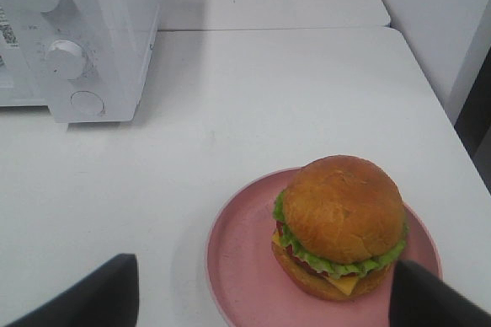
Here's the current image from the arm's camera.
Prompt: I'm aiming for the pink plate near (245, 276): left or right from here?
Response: Left

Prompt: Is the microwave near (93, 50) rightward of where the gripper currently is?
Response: No

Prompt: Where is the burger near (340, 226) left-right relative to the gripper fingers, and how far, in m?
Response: Right 0.057 meters

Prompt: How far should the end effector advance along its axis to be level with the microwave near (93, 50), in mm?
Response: Around 360 millimeters

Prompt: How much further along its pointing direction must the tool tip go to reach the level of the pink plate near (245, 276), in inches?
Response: Around 8.6 inches

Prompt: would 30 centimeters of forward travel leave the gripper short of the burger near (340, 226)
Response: No

